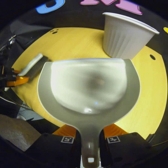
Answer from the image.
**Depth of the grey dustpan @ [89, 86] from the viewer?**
It's 0.163 meters away.

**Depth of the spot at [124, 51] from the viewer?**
It's 0.250 meters away.

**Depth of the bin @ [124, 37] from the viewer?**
It's 0.182 meters away.

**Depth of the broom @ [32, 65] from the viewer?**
It's 0.251 meters away.

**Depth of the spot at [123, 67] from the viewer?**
It's 0.161 meters away.

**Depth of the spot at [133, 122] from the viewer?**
It's 0.219 meters away.

